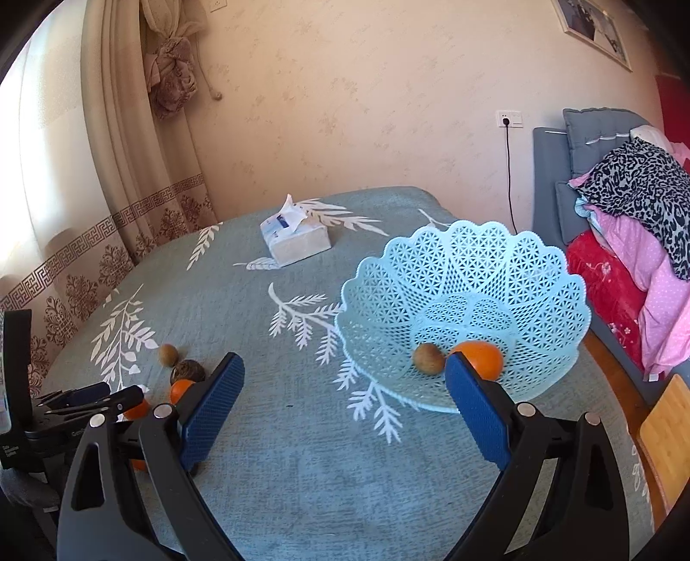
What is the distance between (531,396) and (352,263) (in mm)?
293

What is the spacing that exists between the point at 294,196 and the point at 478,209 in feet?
3.070

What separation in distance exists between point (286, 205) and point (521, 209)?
137.8 centimetres

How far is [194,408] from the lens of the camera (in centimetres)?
6.9

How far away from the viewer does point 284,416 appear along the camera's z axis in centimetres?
19.7

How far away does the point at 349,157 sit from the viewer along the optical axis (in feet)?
3.552

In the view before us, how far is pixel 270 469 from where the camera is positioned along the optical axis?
0.517 feet

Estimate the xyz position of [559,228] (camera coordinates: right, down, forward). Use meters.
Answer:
(1.141, -0.287, 1.022)

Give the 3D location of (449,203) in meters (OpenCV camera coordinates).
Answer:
(0.533, -0.397, 1.204)

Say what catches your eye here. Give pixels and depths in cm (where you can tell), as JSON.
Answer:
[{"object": "wooden board", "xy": [666, 436]}, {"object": "kiwi", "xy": [428, 358], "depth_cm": 19.3}, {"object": "light blue lattice basket", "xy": [495, 276], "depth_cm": 24.8}]

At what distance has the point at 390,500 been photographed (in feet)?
0.413

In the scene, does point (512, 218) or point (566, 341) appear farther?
point (512, 218)

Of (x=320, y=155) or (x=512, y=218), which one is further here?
(x=512, y=218)

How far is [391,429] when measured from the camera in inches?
6.78

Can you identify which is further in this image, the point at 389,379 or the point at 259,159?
the point at 259,159

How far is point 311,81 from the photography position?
2.931 ft

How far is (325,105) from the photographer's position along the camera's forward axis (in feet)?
3.138

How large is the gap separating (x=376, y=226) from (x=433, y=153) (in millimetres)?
877
